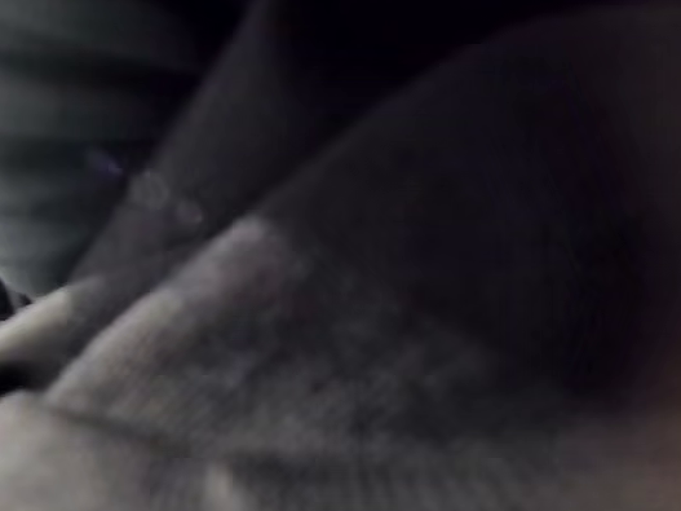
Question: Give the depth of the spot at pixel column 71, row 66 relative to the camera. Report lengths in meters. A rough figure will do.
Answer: Depth: 0.07m.

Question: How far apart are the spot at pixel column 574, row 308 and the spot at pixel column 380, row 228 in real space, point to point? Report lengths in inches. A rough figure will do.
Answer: I'd say 1in.

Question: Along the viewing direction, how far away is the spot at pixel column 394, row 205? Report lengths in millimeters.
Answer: The spot at pixel column 394, row 205 sits about 68mm away.

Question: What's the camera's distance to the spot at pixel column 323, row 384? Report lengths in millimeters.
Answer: That's 59mm.

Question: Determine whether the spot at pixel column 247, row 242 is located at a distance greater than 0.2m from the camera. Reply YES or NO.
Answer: NO

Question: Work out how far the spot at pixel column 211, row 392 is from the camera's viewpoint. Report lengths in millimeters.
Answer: Roughly 57mm from the viewpoint.

